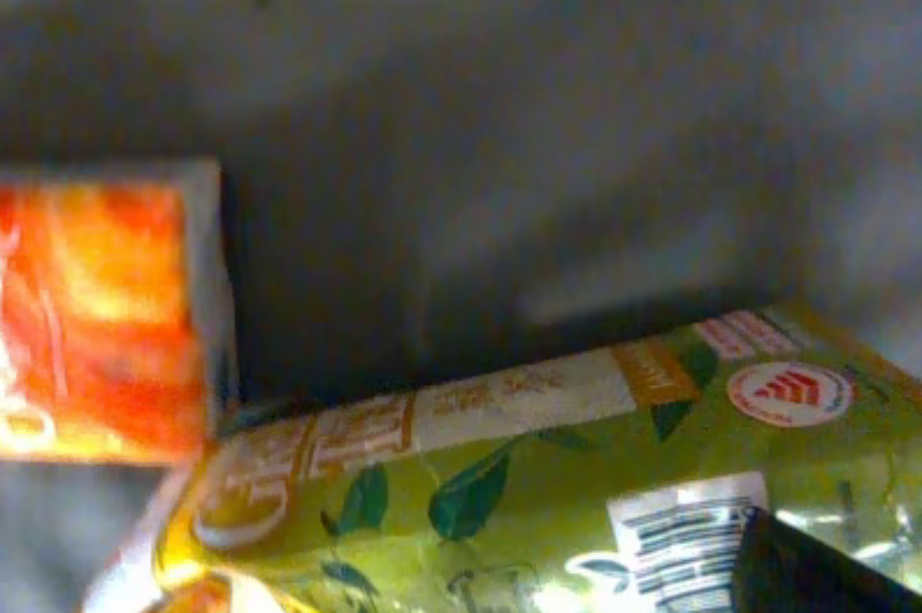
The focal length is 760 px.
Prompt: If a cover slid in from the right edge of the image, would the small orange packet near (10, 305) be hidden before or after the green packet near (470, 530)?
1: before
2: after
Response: 2

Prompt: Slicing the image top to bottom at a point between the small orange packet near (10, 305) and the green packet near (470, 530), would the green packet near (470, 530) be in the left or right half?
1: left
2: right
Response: 2

